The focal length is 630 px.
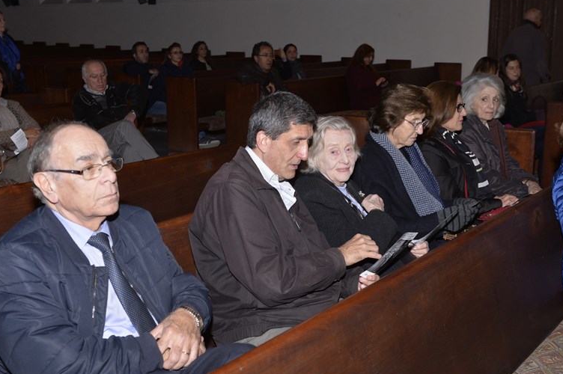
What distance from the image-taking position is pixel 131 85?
5299 mm

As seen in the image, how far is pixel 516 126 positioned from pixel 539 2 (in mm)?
4642

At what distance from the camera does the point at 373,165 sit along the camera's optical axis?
2866mm

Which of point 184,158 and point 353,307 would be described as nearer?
point 353,307

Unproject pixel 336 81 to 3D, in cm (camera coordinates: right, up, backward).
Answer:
(60, 116, -693)

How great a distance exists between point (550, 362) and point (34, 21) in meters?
17.7

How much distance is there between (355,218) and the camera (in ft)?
8.16

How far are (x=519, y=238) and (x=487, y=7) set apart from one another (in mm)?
8313

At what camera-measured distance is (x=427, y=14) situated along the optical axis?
1044 cm

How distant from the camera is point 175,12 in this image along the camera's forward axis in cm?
1416

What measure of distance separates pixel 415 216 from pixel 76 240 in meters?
1.67

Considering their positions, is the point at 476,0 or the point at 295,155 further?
the point at 476,0

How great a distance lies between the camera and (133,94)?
5.31 metres

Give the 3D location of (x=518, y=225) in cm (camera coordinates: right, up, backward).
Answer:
(90, -15, -240)

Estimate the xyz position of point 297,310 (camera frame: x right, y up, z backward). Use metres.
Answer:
(0.05, -0.40, -2.06)

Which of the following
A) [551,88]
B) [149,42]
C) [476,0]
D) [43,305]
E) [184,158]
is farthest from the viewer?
[149,42]

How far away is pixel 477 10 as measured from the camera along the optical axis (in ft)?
32.5

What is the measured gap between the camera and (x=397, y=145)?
299cm

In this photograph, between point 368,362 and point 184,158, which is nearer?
point 368,362

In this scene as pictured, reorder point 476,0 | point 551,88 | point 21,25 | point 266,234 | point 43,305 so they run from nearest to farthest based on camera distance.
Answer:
point 43,305
point 266,234
point 551,88
point 476,0
point 21,25

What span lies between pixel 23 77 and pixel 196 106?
6.85 ft

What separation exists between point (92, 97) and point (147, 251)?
341 centimetres

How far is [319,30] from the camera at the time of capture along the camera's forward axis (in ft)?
38.7
